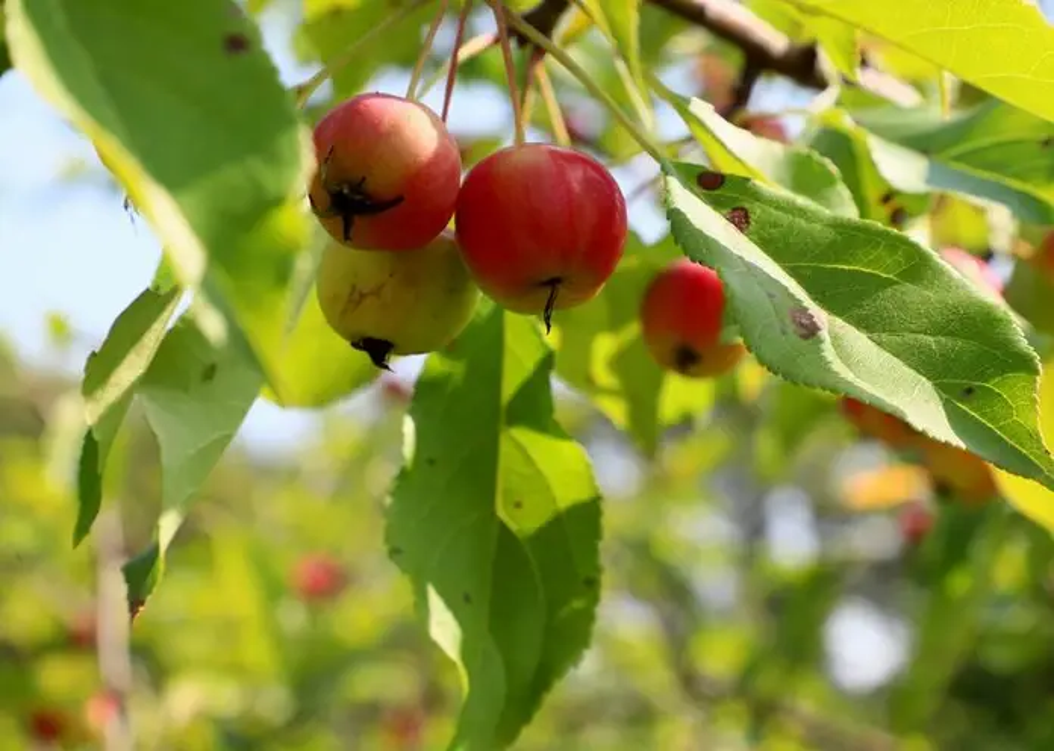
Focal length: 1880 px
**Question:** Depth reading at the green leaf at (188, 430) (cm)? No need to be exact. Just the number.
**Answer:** 28

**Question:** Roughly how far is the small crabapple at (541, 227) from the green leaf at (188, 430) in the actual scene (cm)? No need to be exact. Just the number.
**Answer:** 6

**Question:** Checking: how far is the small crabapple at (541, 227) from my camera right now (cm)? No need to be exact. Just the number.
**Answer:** 26

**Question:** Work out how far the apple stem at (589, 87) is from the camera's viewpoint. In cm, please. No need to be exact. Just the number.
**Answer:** 29

